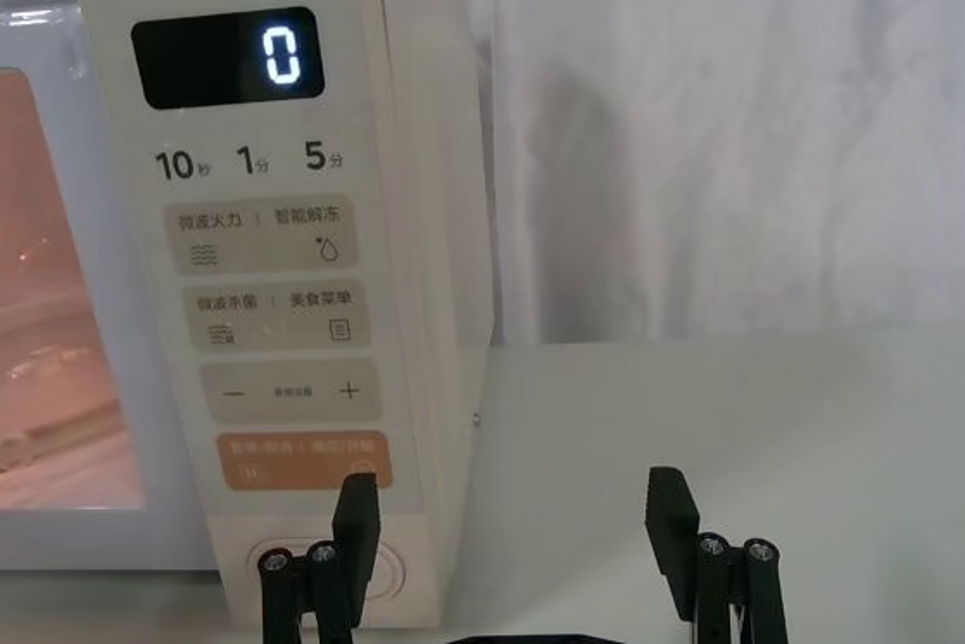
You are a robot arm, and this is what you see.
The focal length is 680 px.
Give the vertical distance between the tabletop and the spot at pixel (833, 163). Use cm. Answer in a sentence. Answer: Its height is 10.8 cm.
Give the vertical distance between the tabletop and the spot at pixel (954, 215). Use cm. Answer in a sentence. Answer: Its height is 6.3 cm.
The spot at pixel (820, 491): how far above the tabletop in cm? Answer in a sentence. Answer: Its height is 0.0 cm.
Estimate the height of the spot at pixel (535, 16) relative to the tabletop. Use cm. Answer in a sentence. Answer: Its height is 22.8 cm.
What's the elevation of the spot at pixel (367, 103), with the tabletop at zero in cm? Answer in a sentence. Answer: Its height is 20.6 cm.
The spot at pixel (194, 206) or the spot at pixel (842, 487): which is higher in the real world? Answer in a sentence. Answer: The spot at pixel (194, 206) is higher.
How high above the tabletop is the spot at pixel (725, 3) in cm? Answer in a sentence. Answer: Its height is 22.9 cm.
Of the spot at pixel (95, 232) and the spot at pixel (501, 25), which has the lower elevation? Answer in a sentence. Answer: It's the spot at pixel (95, 232).
